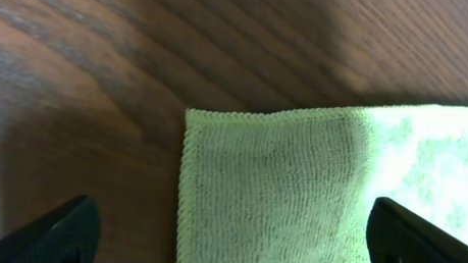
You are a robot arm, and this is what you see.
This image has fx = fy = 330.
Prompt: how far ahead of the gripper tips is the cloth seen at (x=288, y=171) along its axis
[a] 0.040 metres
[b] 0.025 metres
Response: [a]

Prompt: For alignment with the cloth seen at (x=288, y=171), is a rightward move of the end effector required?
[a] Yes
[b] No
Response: [a]

